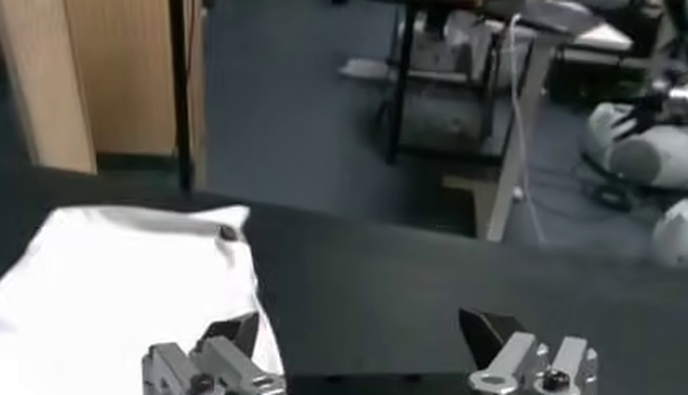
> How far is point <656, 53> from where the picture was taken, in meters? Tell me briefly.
Point <656, 53> sits 3.330 m from the camera.
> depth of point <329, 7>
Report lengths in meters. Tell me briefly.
In this image, the depth of point <329, 7> is roughly 5.189 m.
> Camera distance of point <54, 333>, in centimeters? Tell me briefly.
Point <54, 333> lies at roughly 35.9 cm from the camera.
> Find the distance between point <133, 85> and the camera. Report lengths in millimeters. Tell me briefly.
Measured from the camera, point <133, 85> is 1915 mm away.
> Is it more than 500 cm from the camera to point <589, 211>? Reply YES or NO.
NO.
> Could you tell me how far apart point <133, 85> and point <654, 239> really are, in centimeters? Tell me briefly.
In the real scene, point <133, 85> and point <654, 239> are separated by 185.7 cm, point to point.
